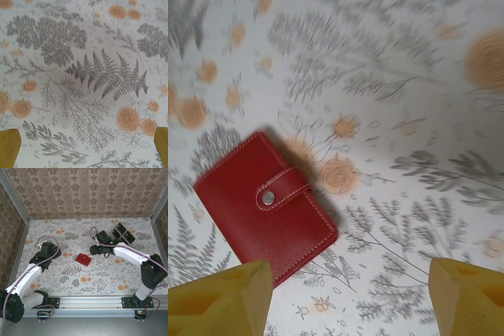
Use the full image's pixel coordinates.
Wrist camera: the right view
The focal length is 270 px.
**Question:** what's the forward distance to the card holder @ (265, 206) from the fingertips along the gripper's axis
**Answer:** 0.099 m

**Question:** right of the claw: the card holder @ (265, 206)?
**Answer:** no

